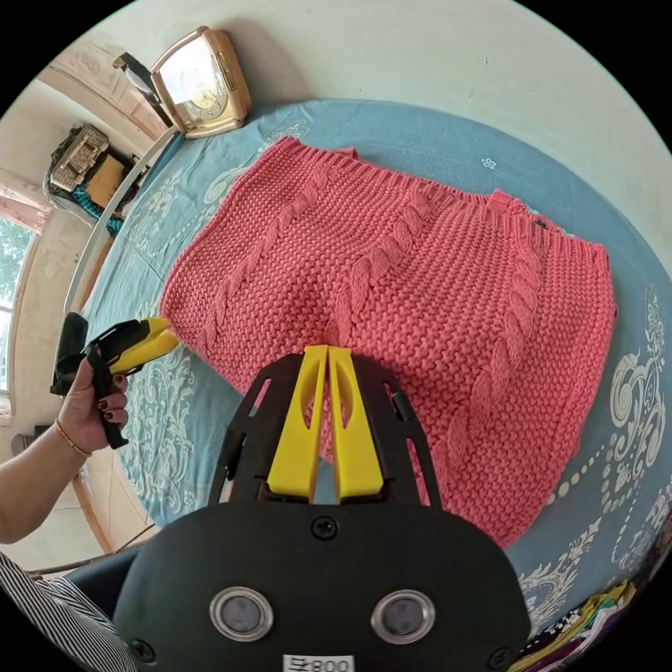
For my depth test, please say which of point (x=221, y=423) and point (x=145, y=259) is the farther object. Looks like point (x=145, y=259).
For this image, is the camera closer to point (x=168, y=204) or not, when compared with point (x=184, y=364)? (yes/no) No.
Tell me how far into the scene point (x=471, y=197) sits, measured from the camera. Point (x=471, y=197) sits about 9.2 in away.
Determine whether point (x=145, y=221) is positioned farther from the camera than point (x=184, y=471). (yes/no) Yes.
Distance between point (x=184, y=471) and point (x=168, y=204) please My estimate is 26.1 in.
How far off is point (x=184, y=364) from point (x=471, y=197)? 19.6 in
